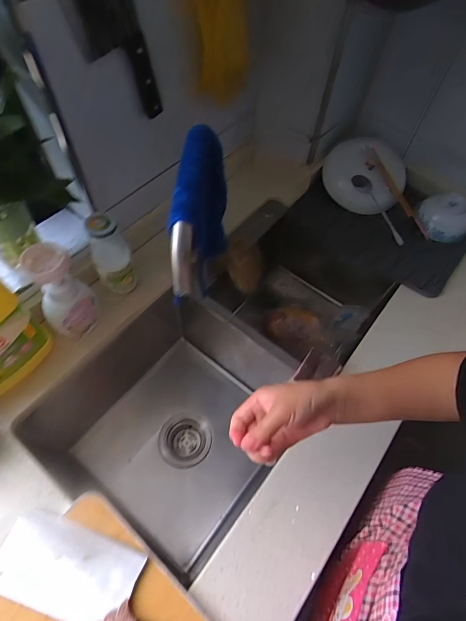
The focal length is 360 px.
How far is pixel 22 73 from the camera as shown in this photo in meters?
0.460

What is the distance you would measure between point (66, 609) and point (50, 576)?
41 millimetres

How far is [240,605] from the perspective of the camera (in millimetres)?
454

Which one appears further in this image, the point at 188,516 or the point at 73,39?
the point at 188,516

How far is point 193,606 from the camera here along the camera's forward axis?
0.440 meters

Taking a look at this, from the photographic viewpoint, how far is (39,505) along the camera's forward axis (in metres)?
0.502

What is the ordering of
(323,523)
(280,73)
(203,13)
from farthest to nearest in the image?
(280,73) → (203,13) → (323,523)

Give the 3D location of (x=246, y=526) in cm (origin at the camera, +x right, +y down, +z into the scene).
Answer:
(1.9, 30.0, 50.0)

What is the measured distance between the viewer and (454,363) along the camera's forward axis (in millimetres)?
425

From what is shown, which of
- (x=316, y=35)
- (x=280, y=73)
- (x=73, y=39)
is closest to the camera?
(x=73, y=39)

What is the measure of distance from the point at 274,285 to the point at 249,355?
1.140 feet

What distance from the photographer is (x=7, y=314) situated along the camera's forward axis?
1.573 ft

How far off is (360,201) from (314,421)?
596 mm

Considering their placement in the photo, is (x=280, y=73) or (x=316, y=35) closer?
(x=316, y=35)

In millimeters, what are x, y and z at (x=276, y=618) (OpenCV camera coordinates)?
(55, 385, 450)

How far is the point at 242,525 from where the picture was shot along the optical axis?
1.644ft

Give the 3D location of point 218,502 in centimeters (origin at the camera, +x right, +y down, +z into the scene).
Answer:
(-2.9, 38.1, 71.4)

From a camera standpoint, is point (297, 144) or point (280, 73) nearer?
point (297, 144)

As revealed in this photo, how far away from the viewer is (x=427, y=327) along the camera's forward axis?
2.180 feet

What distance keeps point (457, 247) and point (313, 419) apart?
2.027 feet

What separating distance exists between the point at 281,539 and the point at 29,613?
321 millimetres

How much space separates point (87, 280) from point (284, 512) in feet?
1.684

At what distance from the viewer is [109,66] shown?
18.94 inches
